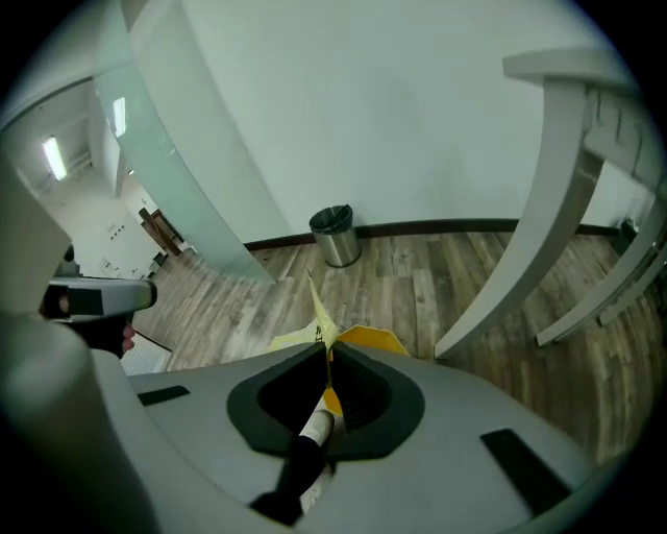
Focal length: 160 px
### What's the camera's distance to the steel bin at (336, 237)?
~31.5 inches

### Give me the depth of the spot at pixel (228, 201).
~42.8 inches

### What is the distance between the spot at pixel (313, 349) and the steel bin at (336, 237), measured point to point?
~28.8 inches

### I'd like the distance from the camera to the spot at pixel (306, 147).
~28.2 inches

### checking depth order, the spot at pixel (271, 218) or the spot at pixel (258, 344) nearer the camera?
The spot at pixel (258, 344)

### Distance from camera: which is greater, the spot at pixel (313, 349) or the spot at pixel (241, 126)?
The spot at pixel (241, 126)

### What depth does the camera see the spot at pixel (367, 170) at?
~29.3 inches

